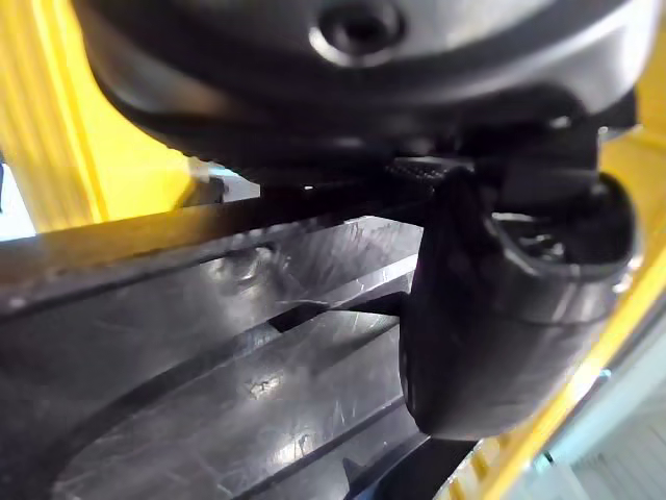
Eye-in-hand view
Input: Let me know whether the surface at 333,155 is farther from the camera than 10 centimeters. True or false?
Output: False.
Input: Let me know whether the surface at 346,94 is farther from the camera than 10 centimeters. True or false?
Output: False.
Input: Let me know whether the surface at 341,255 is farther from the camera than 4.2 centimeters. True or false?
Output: True.
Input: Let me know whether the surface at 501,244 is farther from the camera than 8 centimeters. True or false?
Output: False.
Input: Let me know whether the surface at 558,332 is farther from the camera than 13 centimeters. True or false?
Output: False.
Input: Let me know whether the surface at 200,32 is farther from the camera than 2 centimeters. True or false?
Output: True.
